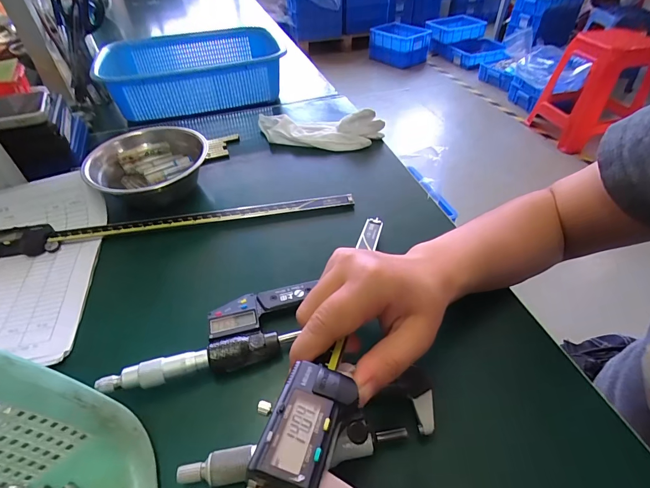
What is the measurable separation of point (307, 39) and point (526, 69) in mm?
1315

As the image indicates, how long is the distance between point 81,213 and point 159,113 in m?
0.219

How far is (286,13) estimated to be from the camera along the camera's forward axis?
79.03 inches

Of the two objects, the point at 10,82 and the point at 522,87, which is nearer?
the point at 10,82

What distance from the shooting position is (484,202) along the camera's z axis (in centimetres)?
176.7

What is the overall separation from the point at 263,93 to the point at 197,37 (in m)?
0.171

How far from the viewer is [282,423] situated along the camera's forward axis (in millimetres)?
156

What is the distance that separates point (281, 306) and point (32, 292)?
0.225m

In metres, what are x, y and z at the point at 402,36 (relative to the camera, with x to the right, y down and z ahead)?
(0.548, -1.473, 2.542)

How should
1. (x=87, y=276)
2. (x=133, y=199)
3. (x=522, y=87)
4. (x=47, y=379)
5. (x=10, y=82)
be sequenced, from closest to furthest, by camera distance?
1. (x=47, y=379)
2. (x=87, y=276)
3. (x=133, y=199)
4. (x=10, y=82)
5. (x=522, y=87)

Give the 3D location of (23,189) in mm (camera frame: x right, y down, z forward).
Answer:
(-316, -57, 376)

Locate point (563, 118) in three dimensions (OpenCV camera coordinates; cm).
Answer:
(110.8, -58.1, 165.9)

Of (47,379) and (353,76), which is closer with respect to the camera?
(47,379)

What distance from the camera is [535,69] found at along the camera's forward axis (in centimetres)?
194.7

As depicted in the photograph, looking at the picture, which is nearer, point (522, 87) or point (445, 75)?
point (522, 87)

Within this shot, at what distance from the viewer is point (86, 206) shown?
0.378m

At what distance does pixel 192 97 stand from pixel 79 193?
22.8cm

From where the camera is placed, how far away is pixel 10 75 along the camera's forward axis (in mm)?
508

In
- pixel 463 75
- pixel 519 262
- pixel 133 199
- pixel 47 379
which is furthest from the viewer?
pixel 463 75

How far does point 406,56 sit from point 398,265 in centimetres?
271.1

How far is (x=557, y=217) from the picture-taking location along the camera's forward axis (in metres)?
0.312

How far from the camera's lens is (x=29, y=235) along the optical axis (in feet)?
1.138

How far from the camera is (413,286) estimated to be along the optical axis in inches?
8.34
